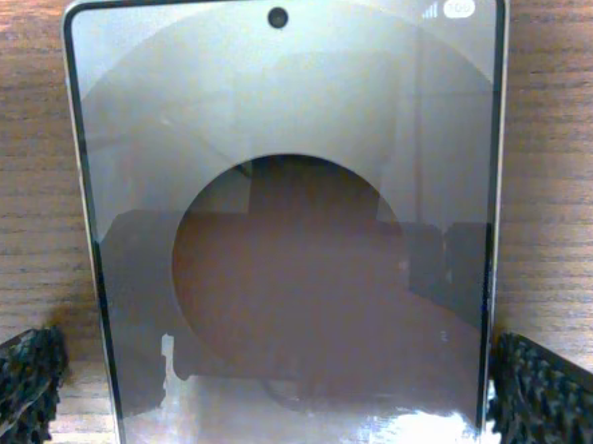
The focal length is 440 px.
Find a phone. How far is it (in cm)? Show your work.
Pixel: (288, 107)
Endpoints: (85, 216), (497, 208)
Apparent span = √((497 − 85)² + (216 − 208)²) = 412 px
True span ≈ 7.9 cm
Depth = focal length × true span ÷ apparent span = 440 × 7.9 ÷ 412 = 8.4 cm
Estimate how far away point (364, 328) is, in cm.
8.8
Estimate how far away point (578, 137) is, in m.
0.088
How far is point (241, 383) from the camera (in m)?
0.091
